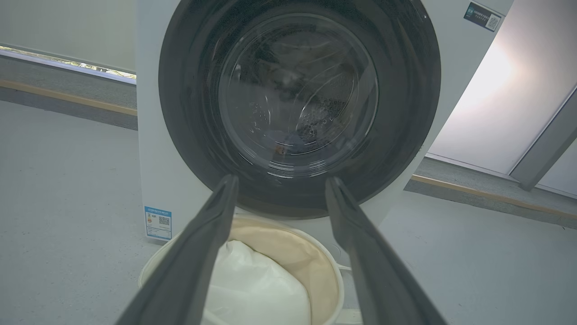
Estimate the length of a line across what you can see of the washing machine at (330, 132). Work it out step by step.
Real span ≈ 63.2 cm
Edges: (138, 132), (438, 132)
Span in pixels = 438 − 138 = 300 px
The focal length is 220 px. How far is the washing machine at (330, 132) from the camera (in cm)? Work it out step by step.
Distance = focal length × real span / span in pixels = 220 × 63.2 / 300 = 46.3 cm
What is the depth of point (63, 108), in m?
1.230
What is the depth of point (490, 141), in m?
1.519
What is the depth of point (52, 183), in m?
0.763
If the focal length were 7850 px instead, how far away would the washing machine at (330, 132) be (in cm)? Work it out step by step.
Distance = focal length × real span / span in pixels = 7850 × 63.2 / 300 = 1653.7 cm
